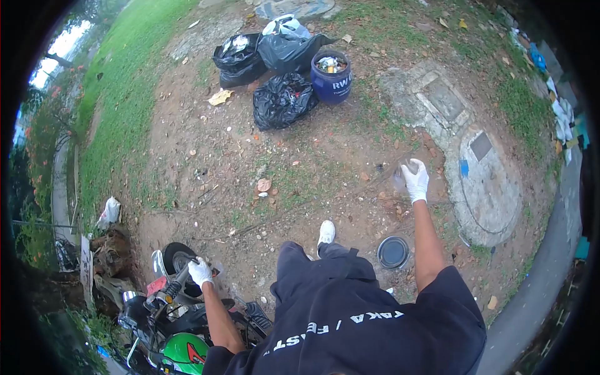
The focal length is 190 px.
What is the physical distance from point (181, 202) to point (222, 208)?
552 mm

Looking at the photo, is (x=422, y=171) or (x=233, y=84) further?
(x=233, y=84)

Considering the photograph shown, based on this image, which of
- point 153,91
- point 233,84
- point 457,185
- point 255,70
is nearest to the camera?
point 457,185

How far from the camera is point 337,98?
1.452 m

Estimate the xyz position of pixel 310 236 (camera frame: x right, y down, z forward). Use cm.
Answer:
(6.2, 35.5, 152.6)

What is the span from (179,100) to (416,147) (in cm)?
282.4

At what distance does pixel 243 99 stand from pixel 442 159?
2086 millimetres

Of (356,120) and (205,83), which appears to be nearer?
(356,120)

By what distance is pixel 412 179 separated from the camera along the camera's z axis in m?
0.550

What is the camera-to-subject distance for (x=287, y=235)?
5.072 feet

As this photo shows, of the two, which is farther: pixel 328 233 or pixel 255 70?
pixel 255 70

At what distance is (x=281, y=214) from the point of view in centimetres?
155.4

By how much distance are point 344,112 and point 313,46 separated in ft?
2.176

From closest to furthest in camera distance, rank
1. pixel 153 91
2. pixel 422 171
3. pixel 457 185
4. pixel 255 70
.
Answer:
pixel 422 171 < pixel 457 185 < pixel 255 70 < pixel 153 91

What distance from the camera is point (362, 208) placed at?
58.87 inches

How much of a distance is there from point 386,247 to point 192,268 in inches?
54.46

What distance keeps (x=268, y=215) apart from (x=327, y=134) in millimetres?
843

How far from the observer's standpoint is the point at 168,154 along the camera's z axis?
183.7 centimetres

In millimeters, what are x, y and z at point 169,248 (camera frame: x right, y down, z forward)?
(-1110, 468, 1265)

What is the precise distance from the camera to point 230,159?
1.701 meters

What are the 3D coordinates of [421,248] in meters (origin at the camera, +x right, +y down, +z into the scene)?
(0.317, 0.150, 0.429)

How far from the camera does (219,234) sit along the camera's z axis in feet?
5.312

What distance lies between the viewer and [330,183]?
1523mm
